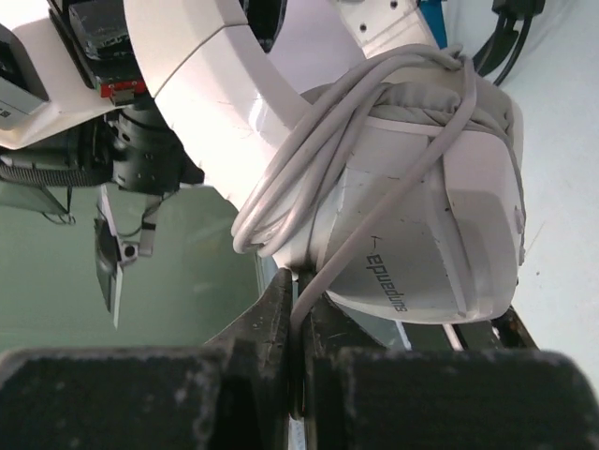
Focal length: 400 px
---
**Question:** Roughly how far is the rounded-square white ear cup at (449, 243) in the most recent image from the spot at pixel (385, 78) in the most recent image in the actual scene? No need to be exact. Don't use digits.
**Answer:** five centimetres

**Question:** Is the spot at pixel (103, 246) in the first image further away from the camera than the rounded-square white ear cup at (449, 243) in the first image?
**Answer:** yes

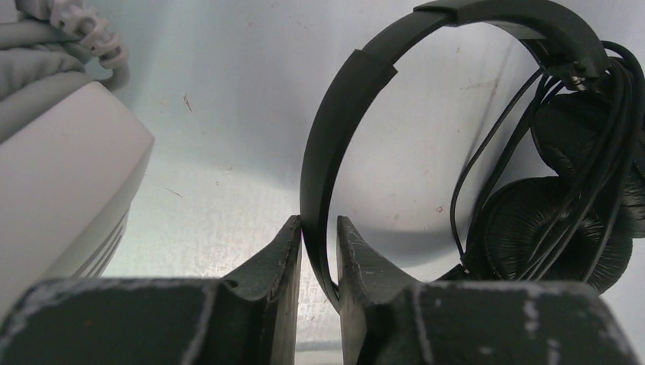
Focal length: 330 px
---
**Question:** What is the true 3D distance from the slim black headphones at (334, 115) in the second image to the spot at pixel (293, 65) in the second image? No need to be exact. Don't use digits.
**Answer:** five centimetres

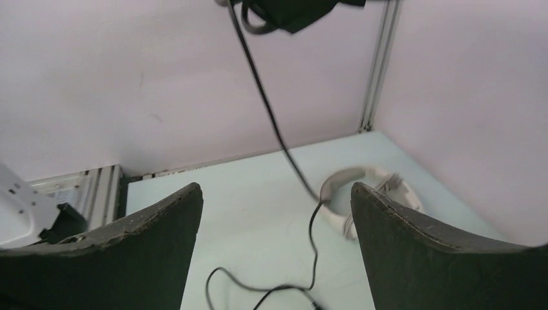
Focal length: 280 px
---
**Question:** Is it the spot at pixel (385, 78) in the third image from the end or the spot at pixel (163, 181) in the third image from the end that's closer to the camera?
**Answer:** the spot at pixel (385, 78) in the third image from the end

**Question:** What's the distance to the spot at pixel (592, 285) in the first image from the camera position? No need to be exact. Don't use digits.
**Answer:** thirty-one centimetres

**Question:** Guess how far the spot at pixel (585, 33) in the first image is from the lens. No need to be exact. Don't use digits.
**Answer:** thirty-five centimetres

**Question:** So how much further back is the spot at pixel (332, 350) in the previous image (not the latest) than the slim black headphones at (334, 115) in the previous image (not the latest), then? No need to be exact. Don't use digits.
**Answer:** eleven centimetres

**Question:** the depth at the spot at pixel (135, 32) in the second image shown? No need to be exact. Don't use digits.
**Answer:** twelve centimetres

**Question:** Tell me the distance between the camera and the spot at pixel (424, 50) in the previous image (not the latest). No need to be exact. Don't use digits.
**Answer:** fifteen centimetres

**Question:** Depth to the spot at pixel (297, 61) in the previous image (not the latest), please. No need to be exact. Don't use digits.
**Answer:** fourteen centimetres

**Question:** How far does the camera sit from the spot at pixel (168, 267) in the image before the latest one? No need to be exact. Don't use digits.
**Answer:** sixteen centimetres

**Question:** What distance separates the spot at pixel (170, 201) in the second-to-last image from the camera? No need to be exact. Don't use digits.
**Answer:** fifteen centimetres

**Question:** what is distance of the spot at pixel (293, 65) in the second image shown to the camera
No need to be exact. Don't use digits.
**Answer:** fourteen centimetres

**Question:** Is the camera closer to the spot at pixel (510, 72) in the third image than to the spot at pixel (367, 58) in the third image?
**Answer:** yes

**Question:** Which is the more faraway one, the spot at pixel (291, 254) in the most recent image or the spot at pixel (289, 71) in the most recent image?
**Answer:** the spot at pixel (289, 71) in the most recent image

